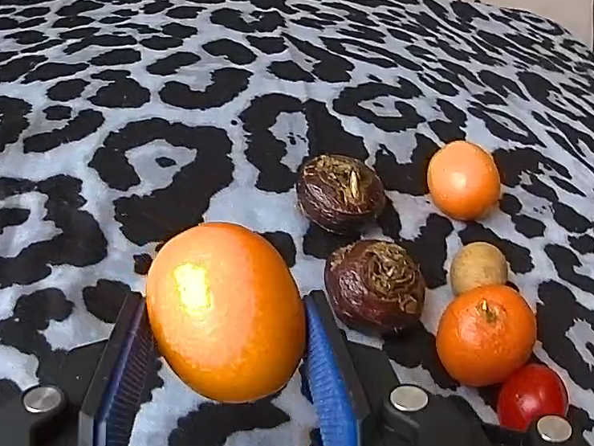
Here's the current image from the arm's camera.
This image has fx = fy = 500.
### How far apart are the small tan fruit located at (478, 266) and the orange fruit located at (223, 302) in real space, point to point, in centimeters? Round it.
13 centimeters

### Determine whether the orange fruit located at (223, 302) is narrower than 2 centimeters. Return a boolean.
false

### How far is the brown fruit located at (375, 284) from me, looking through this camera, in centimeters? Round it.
17 centimeters

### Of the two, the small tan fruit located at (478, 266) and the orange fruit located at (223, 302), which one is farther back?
the small tan fruit

